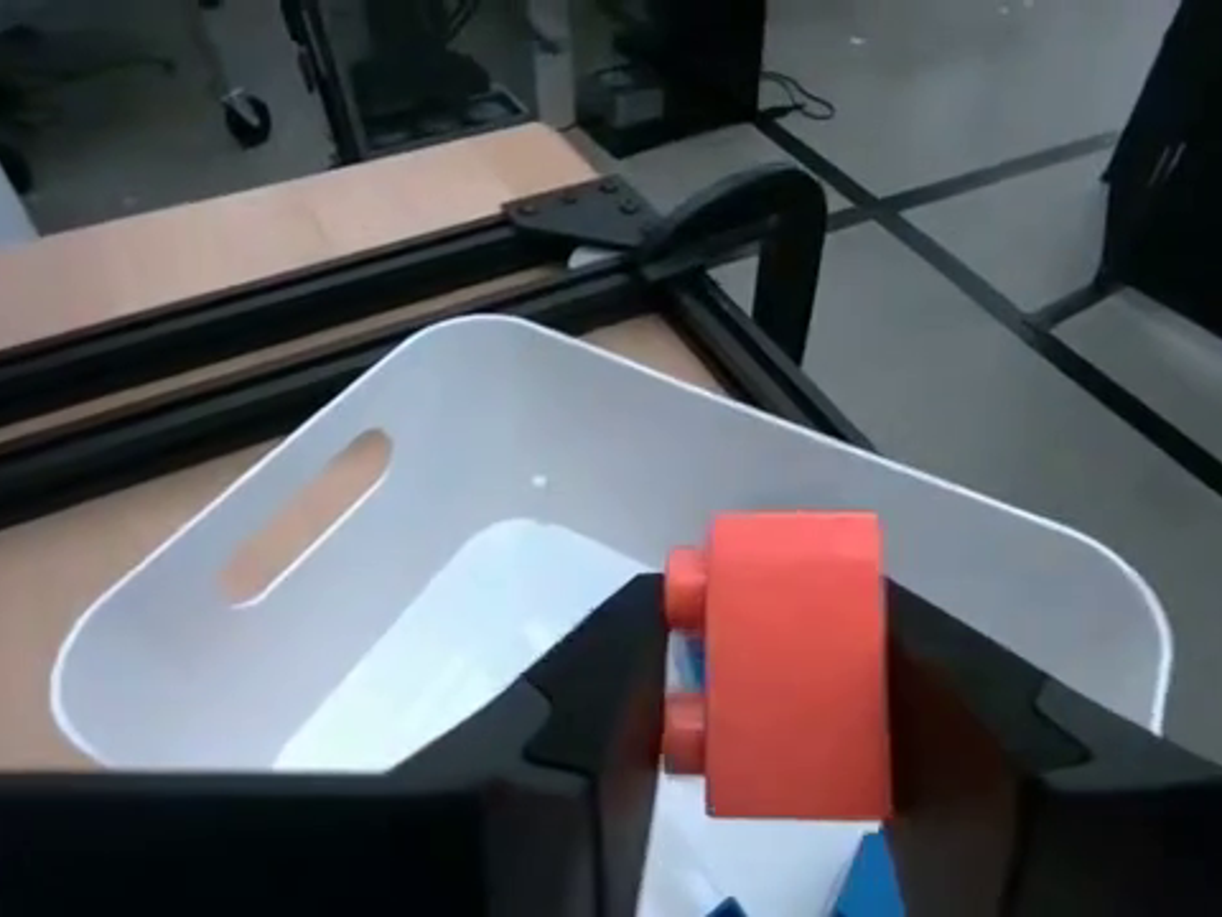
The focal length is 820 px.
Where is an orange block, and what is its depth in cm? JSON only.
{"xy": [780, 594], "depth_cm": 9.0}
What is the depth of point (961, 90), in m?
2.45
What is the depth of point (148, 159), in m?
1.94
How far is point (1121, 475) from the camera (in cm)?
143.1
